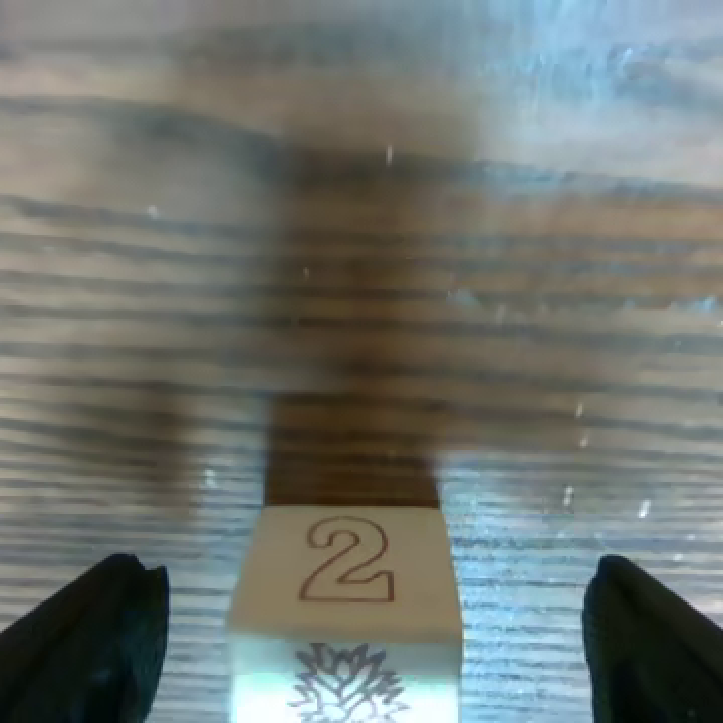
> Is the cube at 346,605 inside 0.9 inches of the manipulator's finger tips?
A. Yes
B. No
A
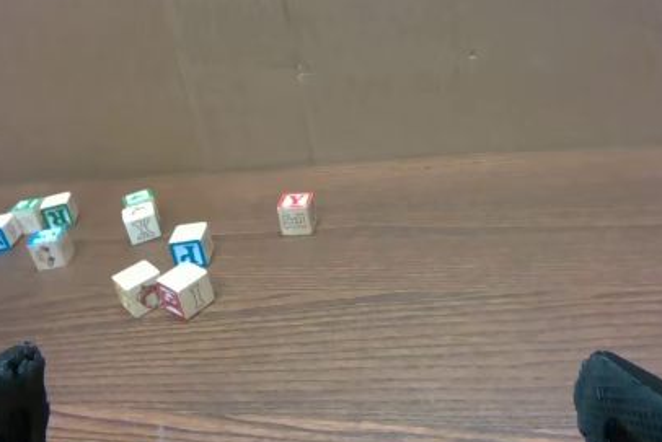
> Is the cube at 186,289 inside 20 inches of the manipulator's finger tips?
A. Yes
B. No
A
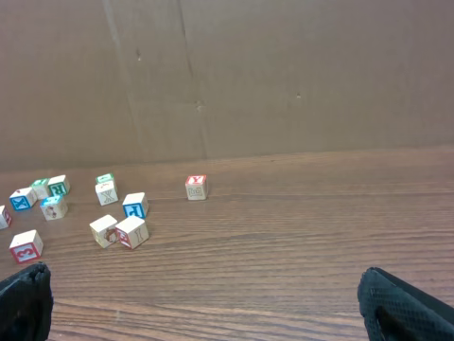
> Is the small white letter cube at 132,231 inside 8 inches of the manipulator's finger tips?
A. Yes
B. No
B
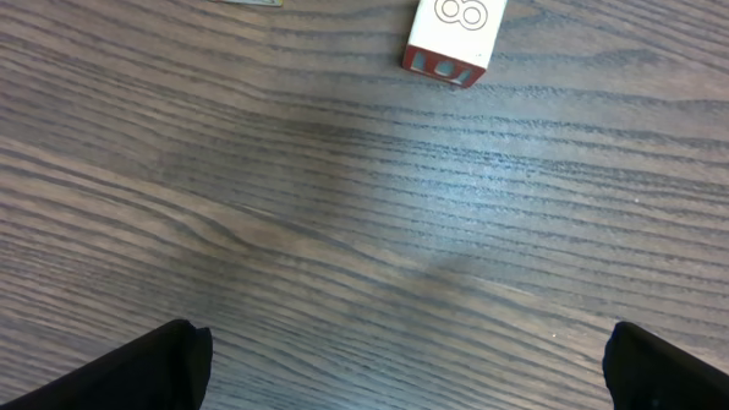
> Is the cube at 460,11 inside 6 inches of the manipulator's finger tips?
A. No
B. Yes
B
